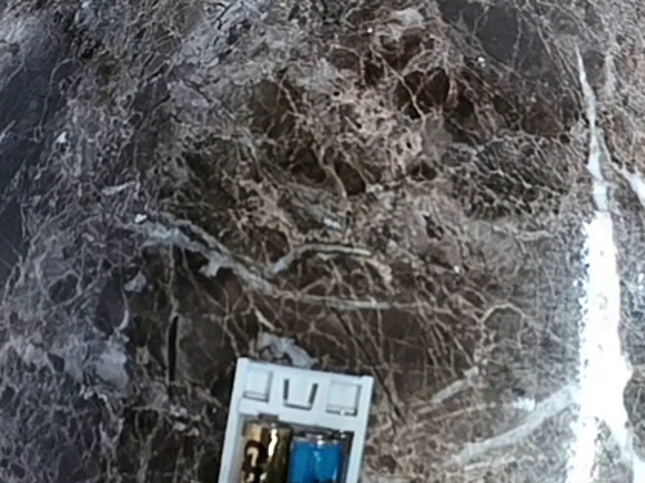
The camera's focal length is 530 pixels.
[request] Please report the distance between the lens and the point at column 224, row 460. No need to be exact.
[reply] 0.11m
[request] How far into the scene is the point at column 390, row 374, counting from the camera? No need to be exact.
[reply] 0.13m
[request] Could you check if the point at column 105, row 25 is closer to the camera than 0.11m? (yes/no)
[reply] No
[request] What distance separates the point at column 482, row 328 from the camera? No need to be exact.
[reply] 0.13m
